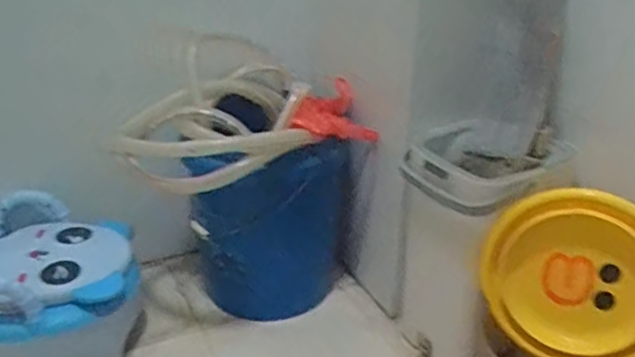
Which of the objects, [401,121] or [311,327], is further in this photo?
[311,327]

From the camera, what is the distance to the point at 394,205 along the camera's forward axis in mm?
1193

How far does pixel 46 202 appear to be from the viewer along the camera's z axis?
48.52 inches

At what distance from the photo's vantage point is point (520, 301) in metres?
0.987

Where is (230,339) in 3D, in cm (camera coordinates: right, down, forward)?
(-16.8, 30.9, 126.7)

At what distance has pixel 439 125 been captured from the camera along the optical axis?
1.068 m

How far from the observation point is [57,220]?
1.269 m

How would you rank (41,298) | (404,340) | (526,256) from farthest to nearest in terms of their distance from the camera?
(404,340)
(41,298)
(526,256)

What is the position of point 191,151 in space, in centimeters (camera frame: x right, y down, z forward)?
(-19.1, -4.1, 100.2)

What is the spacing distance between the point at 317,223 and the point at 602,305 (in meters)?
0.517

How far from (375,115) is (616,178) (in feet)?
1.337

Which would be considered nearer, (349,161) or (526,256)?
(526,256)

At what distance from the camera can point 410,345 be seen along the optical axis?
1.203m

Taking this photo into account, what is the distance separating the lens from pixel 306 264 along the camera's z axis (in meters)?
1.290

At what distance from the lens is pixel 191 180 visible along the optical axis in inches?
41.26

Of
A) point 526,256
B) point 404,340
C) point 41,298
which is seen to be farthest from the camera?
point 404,340

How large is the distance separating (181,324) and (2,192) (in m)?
0.410

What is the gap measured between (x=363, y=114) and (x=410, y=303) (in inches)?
14.04

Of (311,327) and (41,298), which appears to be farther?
(311,327)

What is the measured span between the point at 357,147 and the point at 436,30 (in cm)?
27.5

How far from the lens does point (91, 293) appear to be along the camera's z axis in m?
1.105

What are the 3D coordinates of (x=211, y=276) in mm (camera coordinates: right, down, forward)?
(-207, 191, 1289)

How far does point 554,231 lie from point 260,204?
481 mm
